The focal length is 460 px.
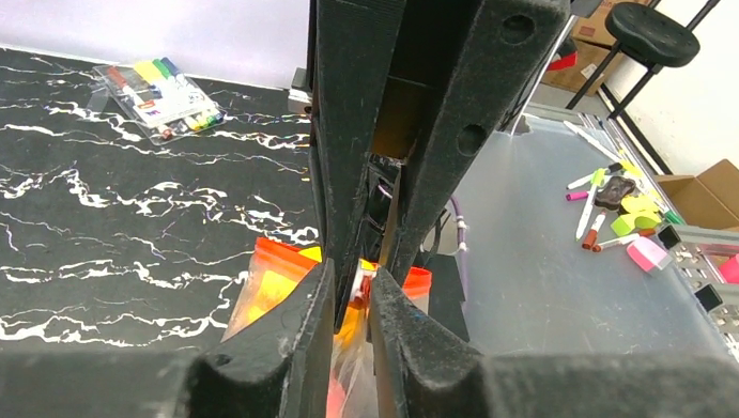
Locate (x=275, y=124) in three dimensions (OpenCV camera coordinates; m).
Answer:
(-0.130, -0.116, 0.638)

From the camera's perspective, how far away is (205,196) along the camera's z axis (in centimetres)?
52.1

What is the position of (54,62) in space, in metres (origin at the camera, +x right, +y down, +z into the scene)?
(-0.411, -0.191, 0.591)

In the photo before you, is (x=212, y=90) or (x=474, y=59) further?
(x=212, y=90)

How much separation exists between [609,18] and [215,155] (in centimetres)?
170.3

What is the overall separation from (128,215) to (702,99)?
2628 mm

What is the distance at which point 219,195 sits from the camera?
1.735 feet

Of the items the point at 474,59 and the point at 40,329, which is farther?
the point at 40,329

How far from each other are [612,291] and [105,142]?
66.4 cm

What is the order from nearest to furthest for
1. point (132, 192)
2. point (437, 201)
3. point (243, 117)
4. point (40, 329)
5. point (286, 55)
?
point (437, 201) → point (40, 329) → point (132, 192) → point (243, 117) → point (286, 55)

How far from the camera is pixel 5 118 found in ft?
1.68

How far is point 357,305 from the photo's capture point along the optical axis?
0.520ft

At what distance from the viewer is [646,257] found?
0.66m

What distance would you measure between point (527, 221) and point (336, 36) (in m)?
0.59

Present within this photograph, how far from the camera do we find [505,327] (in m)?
0.52

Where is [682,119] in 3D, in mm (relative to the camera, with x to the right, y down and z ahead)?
(1571, -450, 2346)

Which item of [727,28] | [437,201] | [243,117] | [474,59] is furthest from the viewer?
[727,28]

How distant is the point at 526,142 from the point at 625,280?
0.918 feet

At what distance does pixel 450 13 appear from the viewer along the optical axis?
0.424 ft

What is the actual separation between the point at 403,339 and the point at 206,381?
55 millimetres

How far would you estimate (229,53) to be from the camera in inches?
26.80

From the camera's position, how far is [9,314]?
37.7cm

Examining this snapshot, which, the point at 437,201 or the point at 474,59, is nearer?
the point at 474,59
